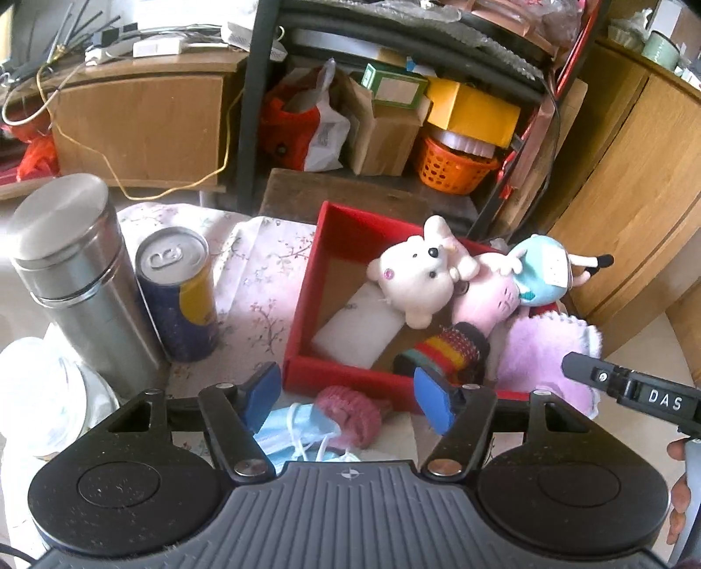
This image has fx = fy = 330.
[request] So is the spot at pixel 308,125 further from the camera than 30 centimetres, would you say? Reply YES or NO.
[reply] YES
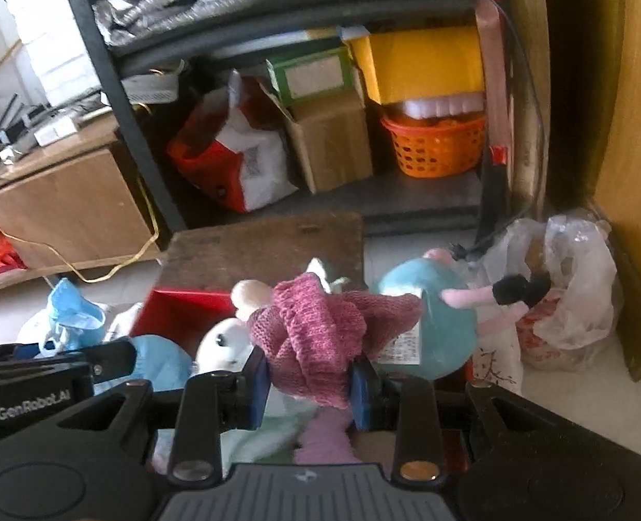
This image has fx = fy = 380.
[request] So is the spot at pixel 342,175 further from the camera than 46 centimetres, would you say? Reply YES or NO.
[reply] YES
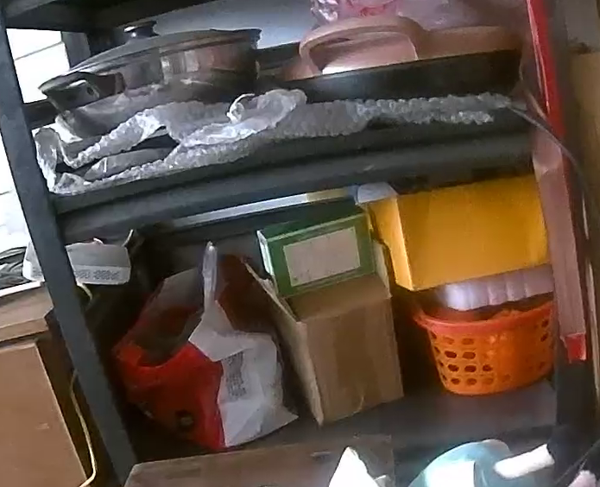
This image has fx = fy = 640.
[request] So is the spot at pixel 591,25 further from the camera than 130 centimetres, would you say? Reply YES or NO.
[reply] NO
